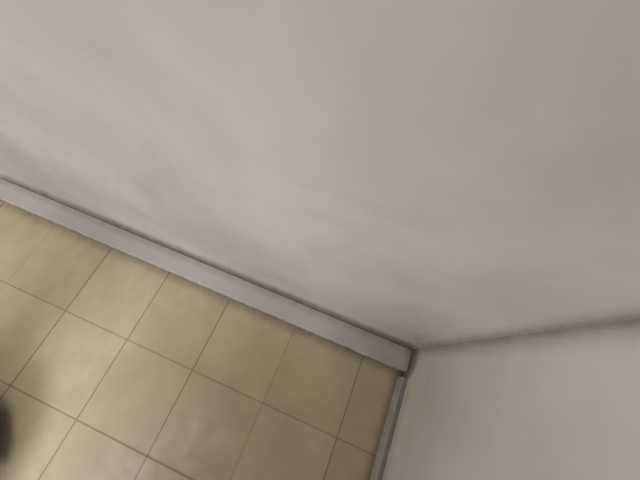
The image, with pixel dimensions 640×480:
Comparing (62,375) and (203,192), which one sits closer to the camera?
(203,192)

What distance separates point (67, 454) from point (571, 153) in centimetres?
167.4

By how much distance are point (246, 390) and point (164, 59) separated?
1207 mm

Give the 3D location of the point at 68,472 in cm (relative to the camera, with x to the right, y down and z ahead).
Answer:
(-92.0, 85.1, 107.9)

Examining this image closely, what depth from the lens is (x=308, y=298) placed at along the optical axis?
115.9 cm

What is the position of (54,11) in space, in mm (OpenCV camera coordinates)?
(-280, -241, 311)

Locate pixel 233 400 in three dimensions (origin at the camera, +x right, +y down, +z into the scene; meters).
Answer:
(-0.348, 0.645, 1.186)

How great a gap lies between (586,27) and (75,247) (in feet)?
5.969

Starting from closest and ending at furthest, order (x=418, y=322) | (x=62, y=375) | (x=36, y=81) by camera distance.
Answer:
(x=36, y=81), (x=418, y=322), (x=62, y=375)

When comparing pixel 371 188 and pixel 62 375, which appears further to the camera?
pixel 62 375

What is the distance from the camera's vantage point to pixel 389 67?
0.224 metres

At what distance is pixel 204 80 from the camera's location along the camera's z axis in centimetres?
31.4

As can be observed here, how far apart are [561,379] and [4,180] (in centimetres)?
222.6

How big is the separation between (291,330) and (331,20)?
1227mm

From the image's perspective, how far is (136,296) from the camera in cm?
133.1

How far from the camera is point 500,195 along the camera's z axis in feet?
0.967

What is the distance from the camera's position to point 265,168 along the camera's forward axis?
42.4 centimetres

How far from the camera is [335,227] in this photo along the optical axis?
0.505 metres

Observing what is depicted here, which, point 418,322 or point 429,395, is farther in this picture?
point 429,395

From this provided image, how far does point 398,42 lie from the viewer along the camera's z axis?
206 mm

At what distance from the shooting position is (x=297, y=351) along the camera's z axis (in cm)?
126.4

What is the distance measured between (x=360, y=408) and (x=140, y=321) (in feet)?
3.304

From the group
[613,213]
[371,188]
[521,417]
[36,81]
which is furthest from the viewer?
[521,417]
